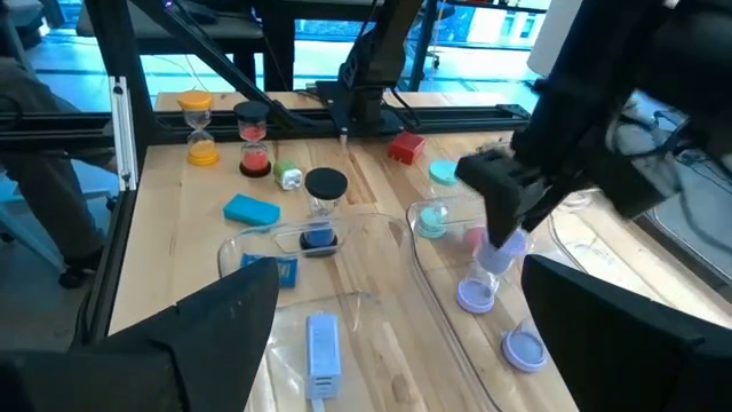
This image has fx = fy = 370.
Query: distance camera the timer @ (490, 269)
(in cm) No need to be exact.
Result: Around 38 centimeters.
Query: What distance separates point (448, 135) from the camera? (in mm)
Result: About 729 millimeters from the camera.
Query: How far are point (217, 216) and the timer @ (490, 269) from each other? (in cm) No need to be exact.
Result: Around 34 centimeters.
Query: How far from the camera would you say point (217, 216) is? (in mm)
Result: It's 473 millimeters away.
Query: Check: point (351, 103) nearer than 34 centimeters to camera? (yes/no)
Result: no
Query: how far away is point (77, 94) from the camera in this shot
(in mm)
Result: About 2288 millimeters.
